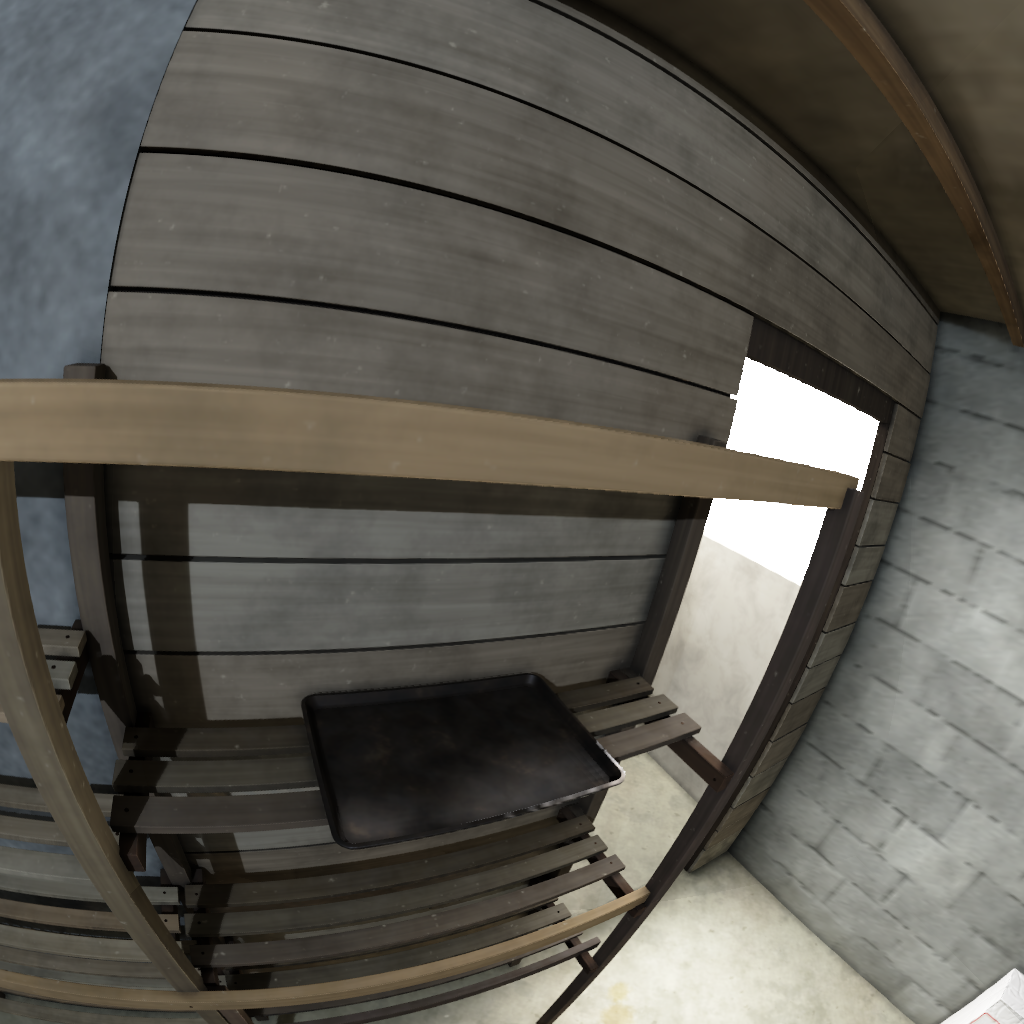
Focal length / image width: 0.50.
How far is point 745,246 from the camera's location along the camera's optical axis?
0.749 meters

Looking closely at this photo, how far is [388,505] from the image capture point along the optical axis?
631 mm

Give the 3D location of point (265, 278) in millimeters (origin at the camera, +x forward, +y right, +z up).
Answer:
(471, -269, 255)

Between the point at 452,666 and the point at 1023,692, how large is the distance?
69.39 inches

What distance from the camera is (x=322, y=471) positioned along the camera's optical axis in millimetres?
281

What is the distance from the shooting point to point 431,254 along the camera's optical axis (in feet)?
1.788

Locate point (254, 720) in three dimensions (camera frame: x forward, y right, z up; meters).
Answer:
(0.635, -0.376, -0.305)

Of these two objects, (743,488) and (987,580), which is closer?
(743,488)

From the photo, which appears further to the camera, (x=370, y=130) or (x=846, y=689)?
(x=846, y=689)

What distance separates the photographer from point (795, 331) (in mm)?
878

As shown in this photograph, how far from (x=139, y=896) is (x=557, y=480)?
646 millimetres

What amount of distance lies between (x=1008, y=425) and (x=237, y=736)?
6.897 feet

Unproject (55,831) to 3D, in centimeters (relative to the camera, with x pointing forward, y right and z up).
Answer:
(39.1, -62.1, -43.5)

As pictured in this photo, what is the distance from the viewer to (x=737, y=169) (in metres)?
0.690

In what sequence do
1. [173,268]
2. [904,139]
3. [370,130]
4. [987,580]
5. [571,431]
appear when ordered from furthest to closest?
[987,580] → [904,139] → [370,130] → [173,268] → [571,431]

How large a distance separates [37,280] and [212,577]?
0.418 meters

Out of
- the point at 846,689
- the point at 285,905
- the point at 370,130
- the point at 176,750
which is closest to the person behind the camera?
the point at 370,130

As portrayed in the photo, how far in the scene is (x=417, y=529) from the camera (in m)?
0.660

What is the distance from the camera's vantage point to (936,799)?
3.771ft

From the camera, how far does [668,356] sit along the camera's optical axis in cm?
75.3

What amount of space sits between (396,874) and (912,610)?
5.779 ft

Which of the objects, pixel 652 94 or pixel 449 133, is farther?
pixel 652 94

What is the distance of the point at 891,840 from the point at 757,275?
200.0 centimetres
